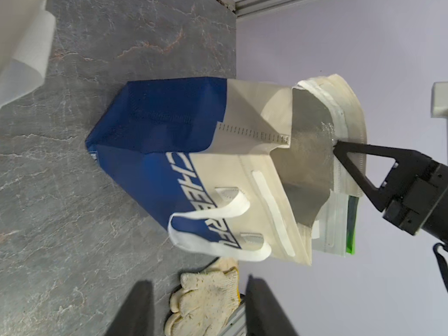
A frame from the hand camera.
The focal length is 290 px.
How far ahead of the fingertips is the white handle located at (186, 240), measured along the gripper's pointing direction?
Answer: Still 6.6 inches.
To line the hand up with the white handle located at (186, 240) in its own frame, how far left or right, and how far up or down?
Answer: Move 0.3 inches to the left and 5.9 inches down.
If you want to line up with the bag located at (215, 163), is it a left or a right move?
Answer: Right for the bag located at (215, 163).
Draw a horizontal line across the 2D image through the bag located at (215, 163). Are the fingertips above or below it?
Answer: The fingertips appear below the bag located at (215, 163) in the 2D image.
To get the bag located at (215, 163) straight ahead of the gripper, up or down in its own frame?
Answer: For pointing at the bag located at (215, 163), the required vertical shift in the end effector's frame is down.
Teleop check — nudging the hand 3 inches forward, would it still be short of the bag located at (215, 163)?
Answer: Yes
